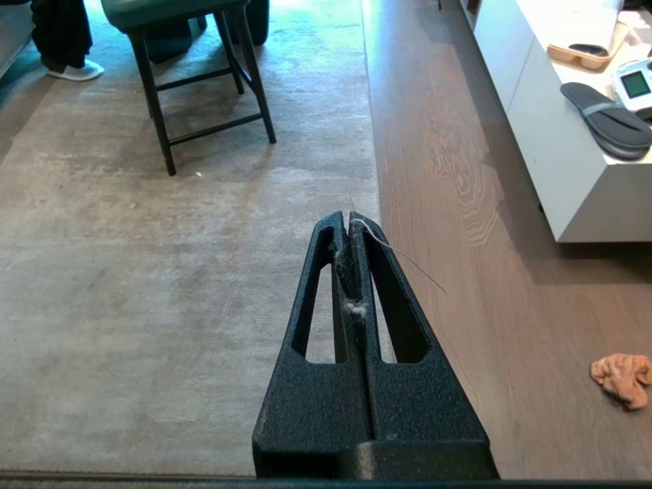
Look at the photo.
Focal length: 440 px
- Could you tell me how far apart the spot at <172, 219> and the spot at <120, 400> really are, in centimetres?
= 61.3
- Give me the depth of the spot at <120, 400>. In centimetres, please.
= 109.1
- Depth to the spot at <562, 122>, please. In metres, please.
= 1.226
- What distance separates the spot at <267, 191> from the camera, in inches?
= 60.6
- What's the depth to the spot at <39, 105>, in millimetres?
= 1853
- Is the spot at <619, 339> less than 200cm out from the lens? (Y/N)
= Y
